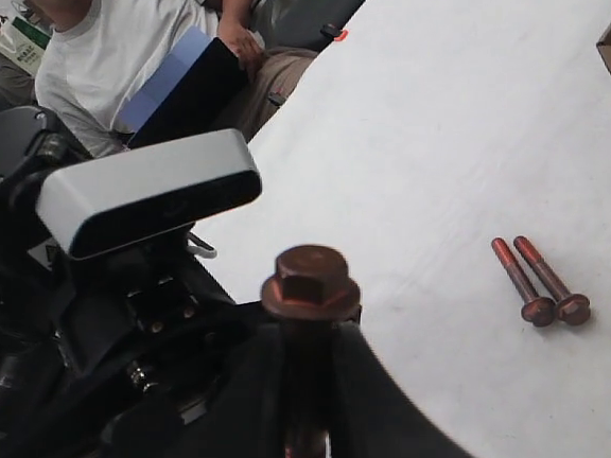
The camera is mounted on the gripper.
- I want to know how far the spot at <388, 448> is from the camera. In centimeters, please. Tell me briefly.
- The spot at <388, 448> lies at roughly 7.1 cm from the camera.
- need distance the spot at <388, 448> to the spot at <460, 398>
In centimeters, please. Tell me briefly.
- Going straight from the spot at <388, 448> to the spot at <460, 398> covers 28.3 cm.
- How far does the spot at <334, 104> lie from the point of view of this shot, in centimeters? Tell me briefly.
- In this image, the depth of the spot at <334, 104> is roughly 61.8 cm.
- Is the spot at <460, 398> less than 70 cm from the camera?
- yes
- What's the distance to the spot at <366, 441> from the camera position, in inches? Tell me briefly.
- The estimated depth of the spot at <366, 441> from the camera is 2.9 in.
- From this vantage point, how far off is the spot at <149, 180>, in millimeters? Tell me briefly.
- Measured from the camera, the spot at <149, 180> is 163 mm away.
